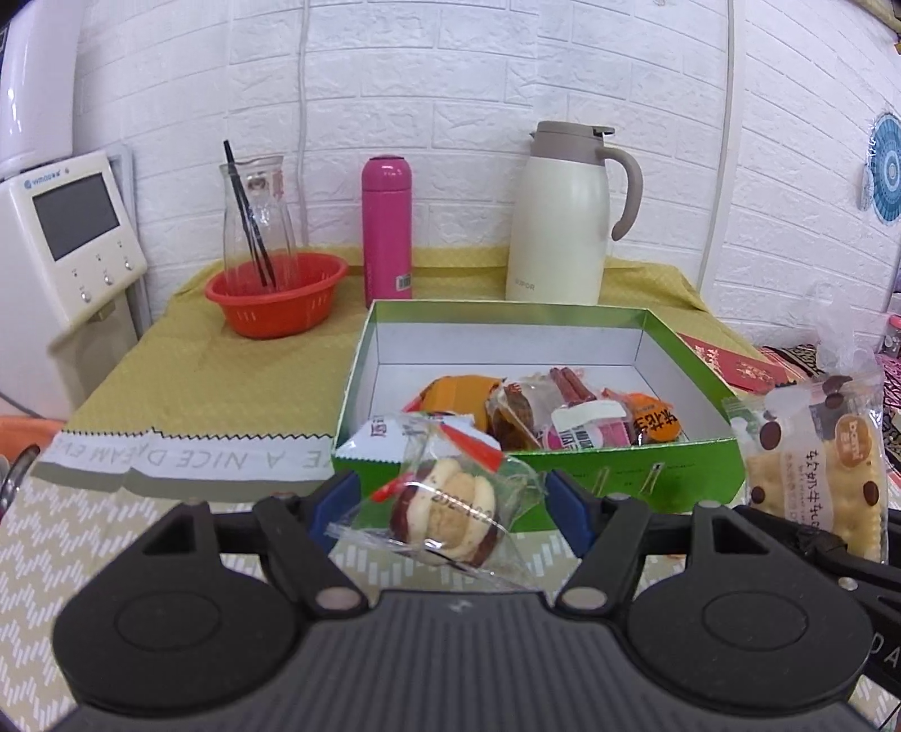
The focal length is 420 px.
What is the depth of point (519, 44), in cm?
45.1
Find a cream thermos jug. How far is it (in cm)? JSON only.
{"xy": [563, 214], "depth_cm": 48.1}
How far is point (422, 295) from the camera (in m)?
0.584
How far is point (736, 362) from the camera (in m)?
0.467
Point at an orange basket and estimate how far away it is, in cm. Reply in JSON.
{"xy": [277, 299], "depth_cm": 41.1}
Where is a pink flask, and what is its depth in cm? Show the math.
Location: (387, 228)
Edge pixels: (361, 231), (412, 231)
Size in the image = 412 - 361 = 51 px
Physical size: about 6.4 cm
Depth = focal length * physical size / size in the image = 420 * 6.4 / 51 = 52.7 cm
